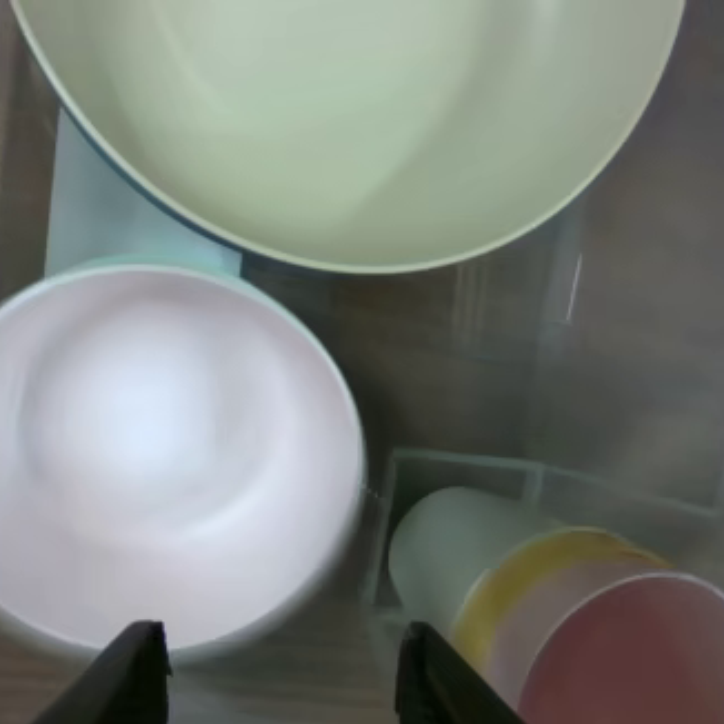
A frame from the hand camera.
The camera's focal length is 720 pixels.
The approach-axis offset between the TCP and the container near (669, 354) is 23.0 cm.
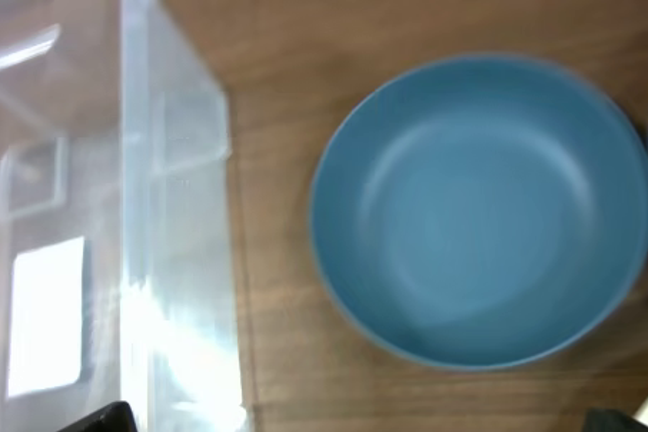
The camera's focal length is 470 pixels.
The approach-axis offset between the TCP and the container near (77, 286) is 27.0 cm.
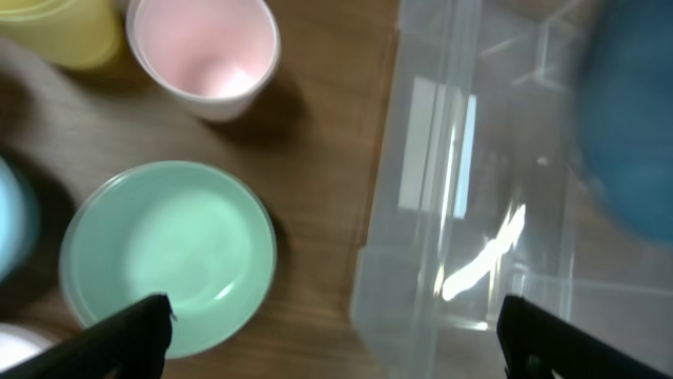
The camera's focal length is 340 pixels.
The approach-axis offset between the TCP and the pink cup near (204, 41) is 19.8 cm.
